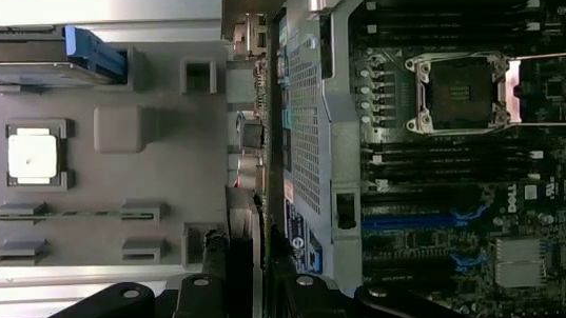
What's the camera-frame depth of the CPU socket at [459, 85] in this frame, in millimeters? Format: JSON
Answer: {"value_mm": 377}
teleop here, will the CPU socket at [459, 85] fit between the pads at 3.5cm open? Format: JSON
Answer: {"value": false}
